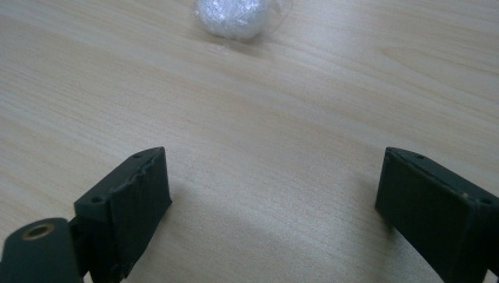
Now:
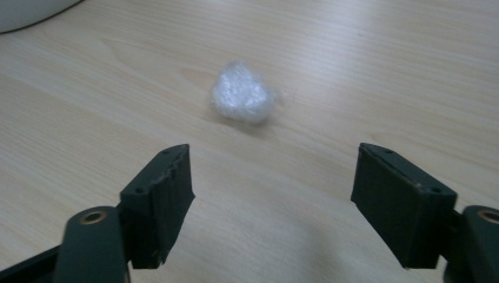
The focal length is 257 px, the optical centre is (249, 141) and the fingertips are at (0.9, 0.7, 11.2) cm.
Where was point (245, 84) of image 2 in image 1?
out of view
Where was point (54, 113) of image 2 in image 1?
[16, 36]
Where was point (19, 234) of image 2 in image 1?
out of view
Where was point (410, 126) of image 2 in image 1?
[427, 40]
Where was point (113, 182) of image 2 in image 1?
[87, 105]
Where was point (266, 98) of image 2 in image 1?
[259, 4]
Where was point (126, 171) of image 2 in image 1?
[101, 94]
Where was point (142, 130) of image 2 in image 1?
[119, 51]
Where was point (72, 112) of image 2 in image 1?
[36, 35]
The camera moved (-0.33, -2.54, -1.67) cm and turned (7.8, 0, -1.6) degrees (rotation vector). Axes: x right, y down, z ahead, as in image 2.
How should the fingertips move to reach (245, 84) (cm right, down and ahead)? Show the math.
Same point in image 1: out of view, so can't triangulate
Depth ~ 17.6 cm
Right of the camera = (x - centre x) * depth / focal length = (245 - 249) * 17.6 / 257 = -0.3 cm
Down from the camera = (y - centre y) * depth / focal length = (84 - 141) * 17.6 / 257 = -3.9 cm
Offset = (right, down, depth) - fingertips = (-0.3, -3.9, 17.6) - (0.9, 0.7, 11.2) = (-1.2, -4.6, 6.4) cm
If I closed now, would that point be between the fingertips? no
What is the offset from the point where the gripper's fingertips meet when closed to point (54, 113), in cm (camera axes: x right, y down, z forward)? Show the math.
Same point in image 1: (16, 36)
Lens distortion: small
With the camera's turn undone = (16, 36) rotated by (-7.8, 0, 1.6) degrees = (29, 69)
Disparity in y = 69 - 113 = -44 px
Pixels from centre = 69 - 141 = -72 px
Depth = (focal length * move down - pixels from centre * move ahead) / disparity = (257 * (-2.54) - (-72) * (-1.67)) / (-44) = (-652.78 - 120.24) / (-44) = -773.02 / (-44) = 17.6 cm
Right of the camera = (x - centre x) * depth / focal length = (54 - 249) * 17.6 / 257 = -13.4 cm
Down from the camera = (y - centre y) * depth / focal length = (113 - 141) * 17.6 / 257 = -1.9 cm
Offset = (right, down, depth) - fingertips = (-13.4, -1.9, 17.6) - (0.9, 0.7, 11.2) = (-14.3, -2.6, 6.4) cm
If I closed now, would that point be between the fingertips? no
